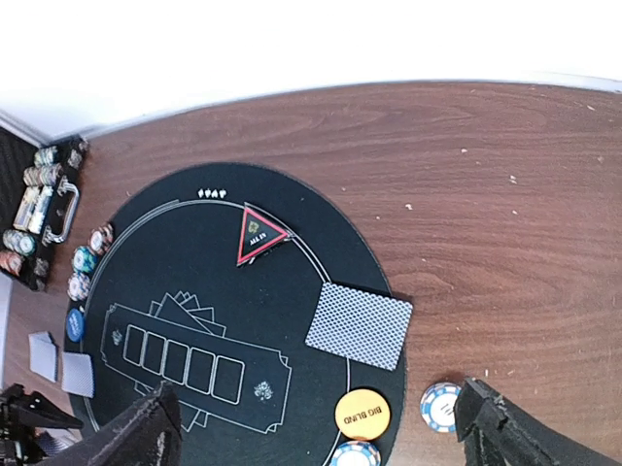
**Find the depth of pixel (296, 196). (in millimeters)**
346 mm.

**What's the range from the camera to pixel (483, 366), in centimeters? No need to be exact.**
25 cm.

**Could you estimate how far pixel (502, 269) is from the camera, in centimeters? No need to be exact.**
27 cm.

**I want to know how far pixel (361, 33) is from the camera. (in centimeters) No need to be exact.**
32 cm.

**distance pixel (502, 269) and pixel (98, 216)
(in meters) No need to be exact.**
0.55 m.

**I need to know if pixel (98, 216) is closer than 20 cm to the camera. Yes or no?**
No.

